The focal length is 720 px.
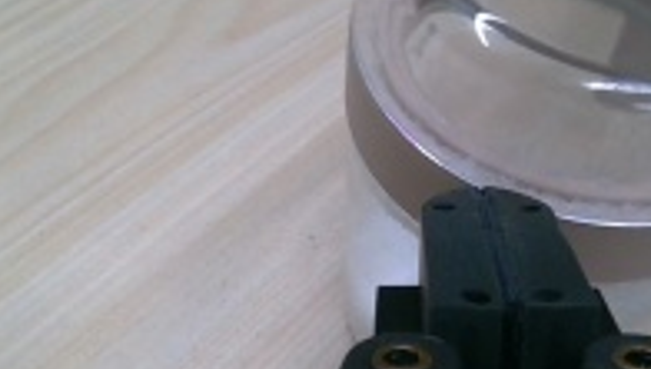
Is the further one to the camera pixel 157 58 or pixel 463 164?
pixel 157 58

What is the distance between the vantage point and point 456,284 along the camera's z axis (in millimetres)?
85

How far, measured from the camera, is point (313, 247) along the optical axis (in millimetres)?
209

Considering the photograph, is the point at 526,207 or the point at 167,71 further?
the point at 167,71

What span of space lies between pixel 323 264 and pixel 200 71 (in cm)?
8.6

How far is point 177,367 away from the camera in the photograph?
7.38 inches

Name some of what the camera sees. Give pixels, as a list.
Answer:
- cup (592, 51)

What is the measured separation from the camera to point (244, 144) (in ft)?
0.764

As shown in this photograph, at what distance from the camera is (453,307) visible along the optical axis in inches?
3.19

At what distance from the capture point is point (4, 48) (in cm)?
26.0

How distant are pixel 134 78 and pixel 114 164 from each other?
0.037 m

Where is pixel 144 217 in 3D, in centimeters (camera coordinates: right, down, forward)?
(-5.1, 1.0, 21.6)

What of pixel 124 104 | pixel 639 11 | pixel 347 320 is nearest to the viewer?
pixel 639 11

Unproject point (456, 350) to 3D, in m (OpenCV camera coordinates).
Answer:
(0.014, 0.018, 0.075)

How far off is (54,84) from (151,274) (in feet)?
0.266

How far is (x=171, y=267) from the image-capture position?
0.206 metres

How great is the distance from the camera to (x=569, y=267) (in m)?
0.087

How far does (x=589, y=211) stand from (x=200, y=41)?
180mm
